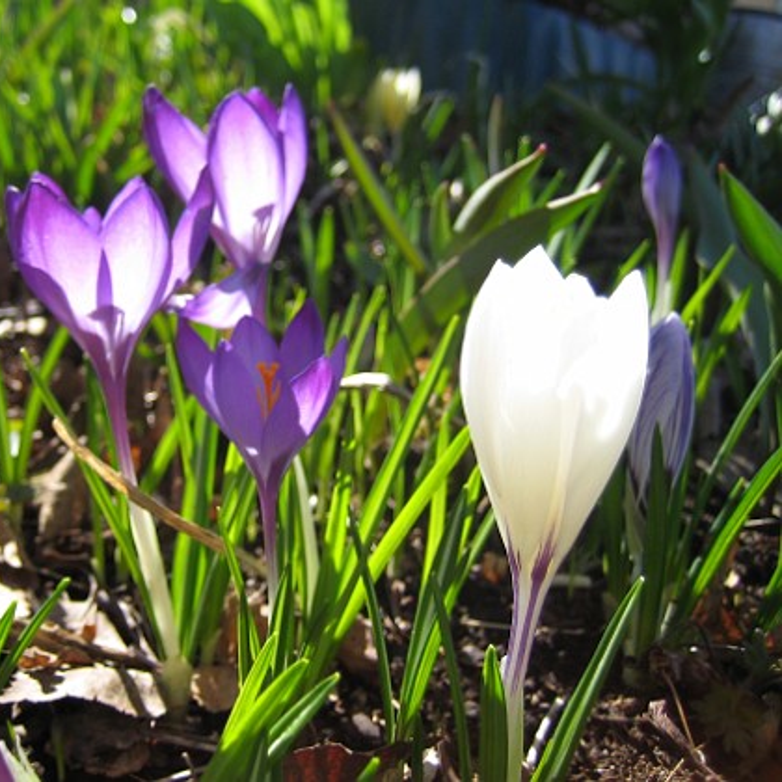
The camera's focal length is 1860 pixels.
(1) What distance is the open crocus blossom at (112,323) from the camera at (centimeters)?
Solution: The open crocus blossom at (112,323) sits about 41.7 cm away.
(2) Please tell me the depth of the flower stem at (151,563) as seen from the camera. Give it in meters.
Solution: About 0.444 m from the camera.
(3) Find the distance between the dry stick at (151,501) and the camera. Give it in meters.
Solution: Around 0.422 m.
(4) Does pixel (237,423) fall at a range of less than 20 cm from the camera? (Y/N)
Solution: N.
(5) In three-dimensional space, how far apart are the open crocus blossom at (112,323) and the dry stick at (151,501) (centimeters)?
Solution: Estimated: 4.2 cm.
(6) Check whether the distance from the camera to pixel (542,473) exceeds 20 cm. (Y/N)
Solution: Y.
